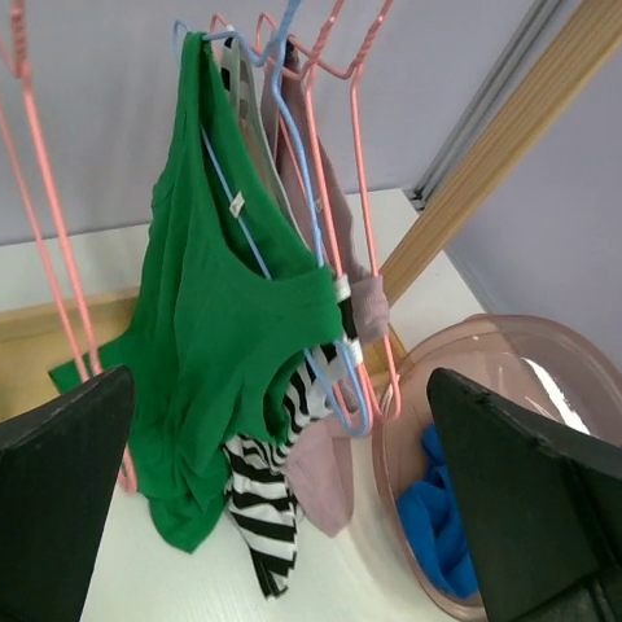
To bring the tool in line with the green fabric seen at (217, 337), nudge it left.
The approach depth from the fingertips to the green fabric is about 0.201 metres.
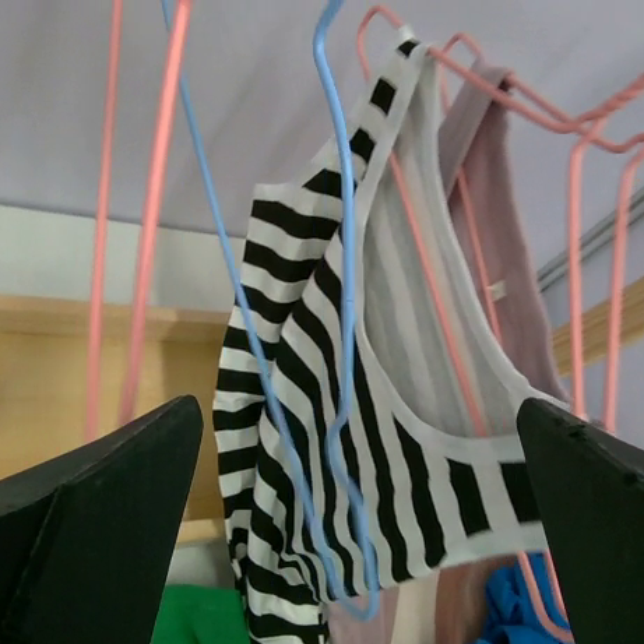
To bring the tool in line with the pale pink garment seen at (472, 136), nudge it right.
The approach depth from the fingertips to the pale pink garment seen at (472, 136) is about 0.257 metres.
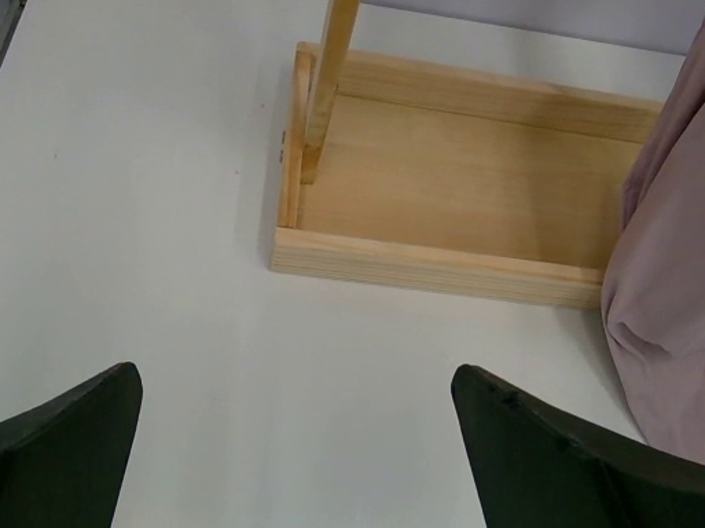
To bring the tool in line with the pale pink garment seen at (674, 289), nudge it right.
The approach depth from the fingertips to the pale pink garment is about 0.190 metres.
